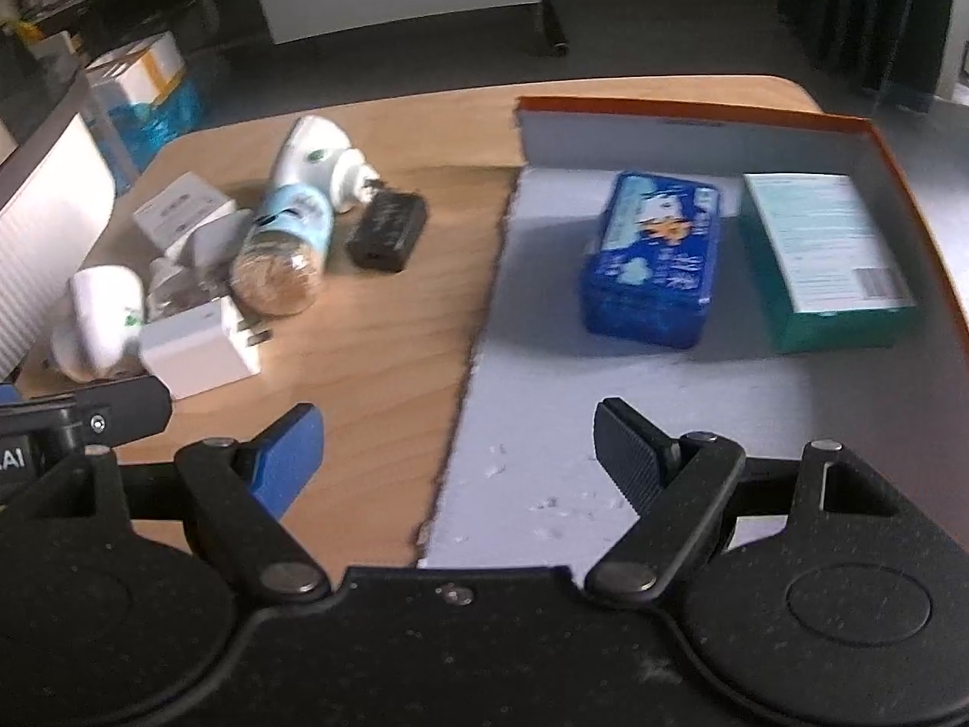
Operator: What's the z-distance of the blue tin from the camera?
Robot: Approx. 23.2 centimetres.
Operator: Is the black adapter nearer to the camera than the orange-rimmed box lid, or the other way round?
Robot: The orange-rimmed box lid.
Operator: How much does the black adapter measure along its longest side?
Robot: Approx. 5.0 centimetres.
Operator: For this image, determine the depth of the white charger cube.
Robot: Approx. 23.6 centimetres.
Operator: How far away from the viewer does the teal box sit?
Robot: Approx. 21.7 centimetres.
